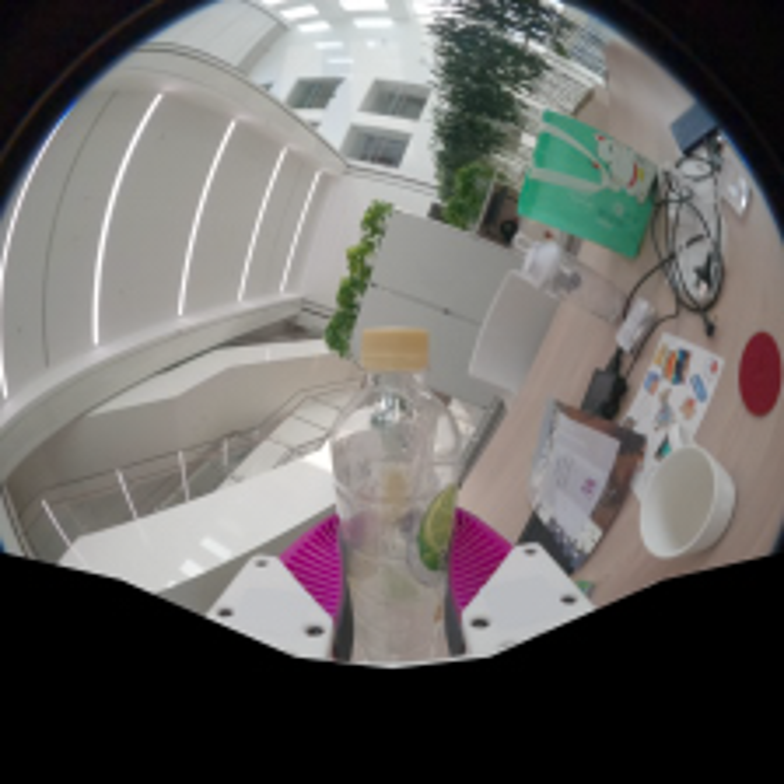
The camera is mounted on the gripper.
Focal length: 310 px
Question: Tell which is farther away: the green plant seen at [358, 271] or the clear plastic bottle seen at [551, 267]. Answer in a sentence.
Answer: The green plant is the more distant one.

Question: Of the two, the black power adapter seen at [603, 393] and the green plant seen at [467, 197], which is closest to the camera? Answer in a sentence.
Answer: The black power adapter is nearer the lens.

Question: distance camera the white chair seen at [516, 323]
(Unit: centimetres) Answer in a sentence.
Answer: It's about 88.1 centimetres away.

